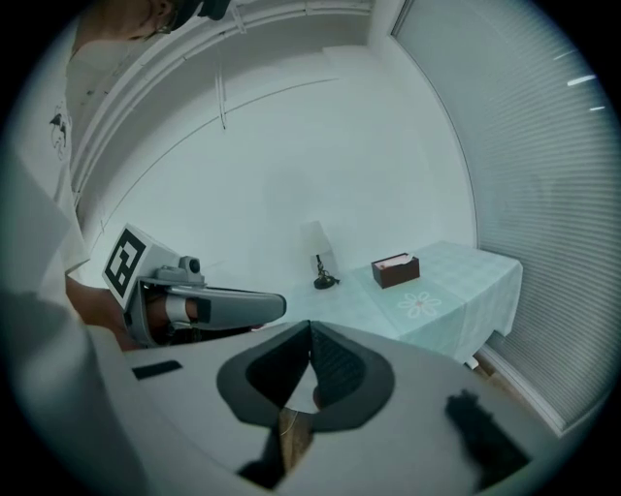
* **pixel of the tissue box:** (396, 271)
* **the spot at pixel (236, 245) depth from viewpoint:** 91.7 cm
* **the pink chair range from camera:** no pink chair in view
